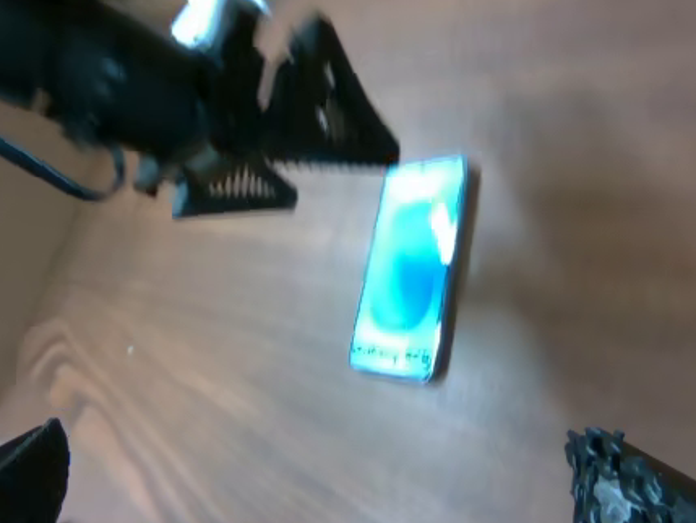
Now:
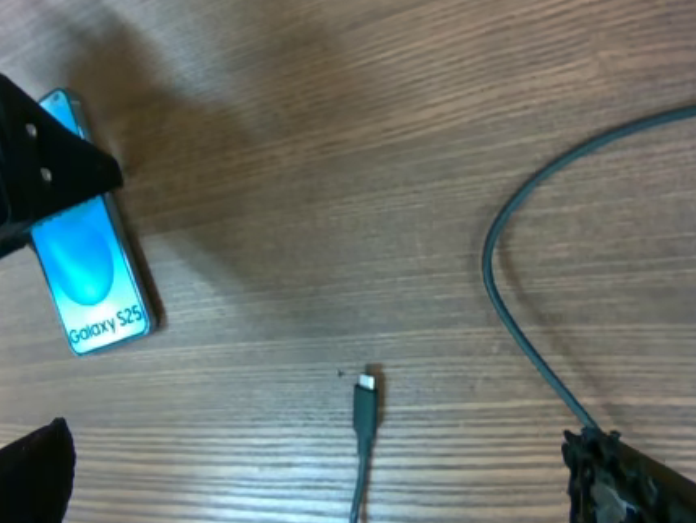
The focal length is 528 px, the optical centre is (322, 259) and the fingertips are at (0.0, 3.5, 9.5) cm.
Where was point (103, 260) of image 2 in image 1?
[421, 300]
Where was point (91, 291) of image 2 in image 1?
[395, 318]
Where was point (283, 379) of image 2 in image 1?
[529, 490]
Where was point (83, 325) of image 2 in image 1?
[370, 342]
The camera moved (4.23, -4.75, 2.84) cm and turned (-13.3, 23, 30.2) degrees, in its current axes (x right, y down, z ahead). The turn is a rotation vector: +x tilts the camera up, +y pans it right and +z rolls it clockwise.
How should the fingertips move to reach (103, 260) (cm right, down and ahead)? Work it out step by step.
Match in image 1: (421, 300)
Lens distortion: small
Corrected for the turn = (421, 300) rotated by (13.3, -23, -30.2) degrees = (190, 180)
Disparity in x = 190 - 103 = 87 px
Pixels from centre = 190 - 322 = -132 px
Depth = (focal length × move right - pixels from centre × move ahead) / disparity = (528 × 4.23 - (-132) × 2.84) / 87 = (2233.44 - (-374.88)) / 87 = 2608.32 / 87 = 30.0 cm
Right of the camera = (x - centre x) × depth / focal length = (103 - 322) × 30.0 / 528 = -12.4 cm
Down from the camera = (y - centre y) × depth / focal length = (260 - 259) × 30.0 / 528 = 0.1 cm
Offset = (right, down, depth) - fingertips = (-12.4, 0.1, 30.0) - (0.0, 3.5, 9.5) = (-12.4, -3.4, 20.5) cm
Between the fingers? no
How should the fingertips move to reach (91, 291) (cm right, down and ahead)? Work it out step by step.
Match in image 1: (395, 318)
Lens distortion: small
Corrected for the turn = (395, 318) rotated by (13.3, -23, -30.2) degrees = (176, 210)
Disparity in x = 176 - 91 = 85 px
Pixels from centre = 176 - 322 = -146 px
Depth = (focal length × move right - pixels from centre × move ahead) / disparity = (528 × 4.23 - (-146) × 2.84) / 85 = (2233.44 - (-414.64)) / 85 = 2648.08 / 85 = 31.2 cm
Right of the camera = (x - centre x) × depth / focal length = (91 - 322) × 31.2 / 528 = -13.7 cm
Down from the camera = (y - centre y) × depth / focal length = (291 - 259) × 31.2 / 528 = 1.9 cm
Offset = (right, down, depth) - fingertips = (-13.7, 1.9, 31.2) - (0.0, 3.5, 9.5) = (-13.7, -1.6, 21.7) cm
Between the fingers? no
